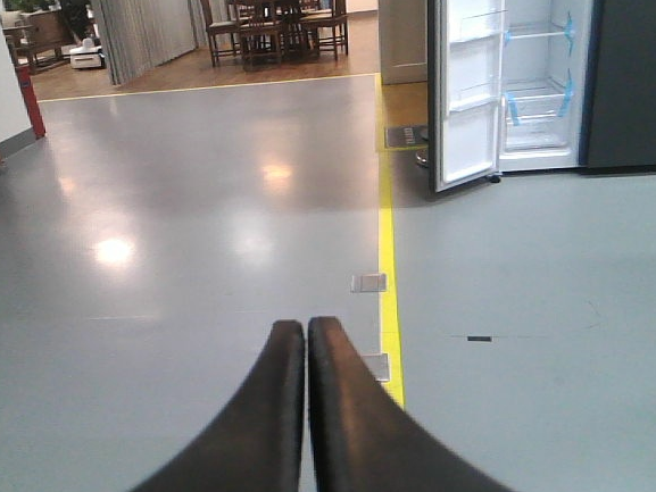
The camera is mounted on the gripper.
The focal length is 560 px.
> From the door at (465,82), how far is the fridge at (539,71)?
0.79 m
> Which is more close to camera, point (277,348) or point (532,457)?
point (277,348)
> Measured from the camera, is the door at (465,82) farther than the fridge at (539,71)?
no
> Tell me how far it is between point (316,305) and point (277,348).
1.71 m
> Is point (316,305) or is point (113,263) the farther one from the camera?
point (113,263)
